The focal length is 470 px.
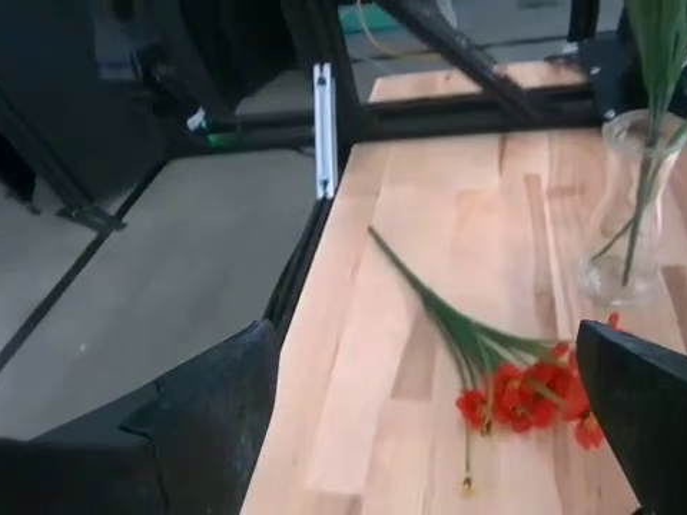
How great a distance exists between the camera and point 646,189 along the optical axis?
28.1cm

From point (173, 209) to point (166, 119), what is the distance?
162.4 cm

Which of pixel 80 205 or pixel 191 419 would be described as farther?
pixel 80 205

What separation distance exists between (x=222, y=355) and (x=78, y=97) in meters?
2.459

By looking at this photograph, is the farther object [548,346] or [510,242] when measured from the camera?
[510,242]

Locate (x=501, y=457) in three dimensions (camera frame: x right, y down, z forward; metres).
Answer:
(0.104, 0.132, 0.294)

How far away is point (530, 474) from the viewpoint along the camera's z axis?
28.3 cm

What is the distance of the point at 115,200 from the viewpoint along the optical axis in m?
2.386

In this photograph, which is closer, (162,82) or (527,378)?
(527,378)

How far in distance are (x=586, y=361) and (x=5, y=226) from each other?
293.4cm

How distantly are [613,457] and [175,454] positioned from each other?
0.302m

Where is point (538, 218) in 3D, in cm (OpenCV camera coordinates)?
(19.1, -3.9, 43.6)

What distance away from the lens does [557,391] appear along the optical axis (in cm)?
28.8

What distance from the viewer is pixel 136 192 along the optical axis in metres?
2.401

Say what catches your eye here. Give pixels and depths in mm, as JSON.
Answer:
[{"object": "red flower spray", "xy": [498, 379], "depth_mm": 293}, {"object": "vase", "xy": [627, 215], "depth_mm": 308}]

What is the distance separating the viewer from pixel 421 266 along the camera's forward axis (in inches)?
16.95

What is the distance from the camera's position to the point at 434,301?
39.3 centimetres

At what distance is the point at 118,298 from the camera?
1856mm
